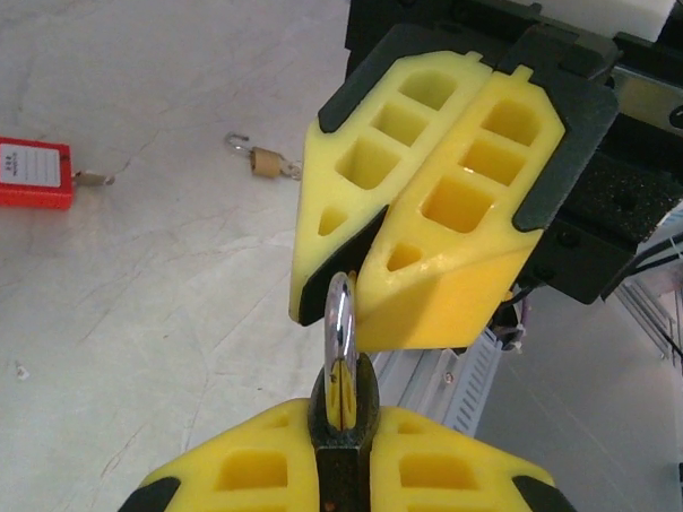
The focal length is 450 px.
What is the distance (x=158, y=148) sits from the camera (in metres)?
0.351

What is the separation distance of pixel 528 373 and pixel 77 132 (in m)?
0.510

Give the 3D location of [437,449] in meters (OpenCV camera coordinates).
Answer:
(0.015, 0.031, 0.071)

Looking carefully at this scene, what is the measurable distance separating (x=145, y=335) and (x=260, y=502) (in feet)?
0.849

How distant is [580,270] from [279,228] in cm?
28.8

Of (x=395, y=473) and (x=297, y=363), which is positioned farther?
(x=297, y=363)

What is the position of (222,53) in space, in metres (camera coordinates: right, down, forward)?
(-0.118, -0.200, 0.438)

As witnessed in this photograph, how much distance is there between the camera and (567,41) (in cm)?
9.7

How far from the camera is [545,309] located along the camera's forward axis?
0.602 m

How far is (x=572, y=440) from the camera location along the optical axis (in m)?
0.516

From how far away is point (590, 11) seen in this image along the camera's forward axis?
10.5 centimetres

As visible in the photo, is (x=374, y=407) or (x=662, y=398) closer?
(x=374, y=407)

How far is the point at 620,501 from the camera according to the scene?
0.520 metres

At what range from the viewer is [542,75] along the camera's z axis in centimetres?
9.2

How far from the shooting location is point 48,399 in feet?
0.799

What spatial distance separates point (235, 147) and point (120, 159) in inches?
3.98

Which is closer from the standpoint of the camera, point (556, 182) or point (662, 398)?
point (556, 182)

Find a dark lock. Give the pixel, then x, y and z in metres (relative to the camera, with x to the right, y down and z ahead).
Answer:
[342, 441], at (0.000, 0.029, 0.070)
